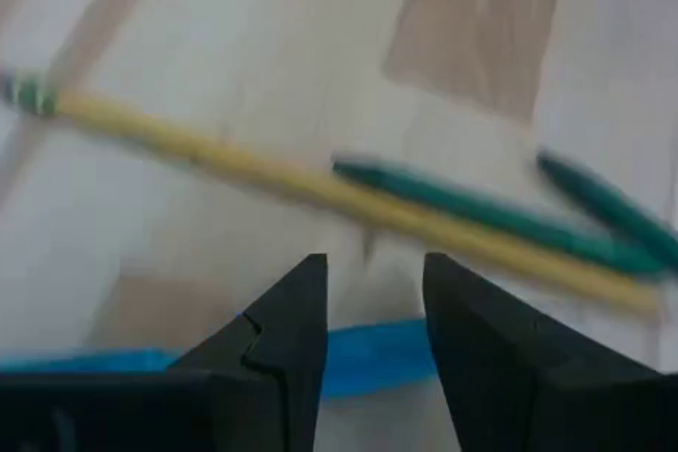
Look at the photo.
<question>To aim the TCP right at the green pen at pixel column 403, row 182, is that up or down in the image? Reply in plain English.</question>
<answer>Nudge it up.</answer>
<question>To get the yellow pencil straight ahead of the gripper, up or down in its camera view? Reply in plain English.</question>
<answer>Shift up, then it points at the yellow pencil.</answer>
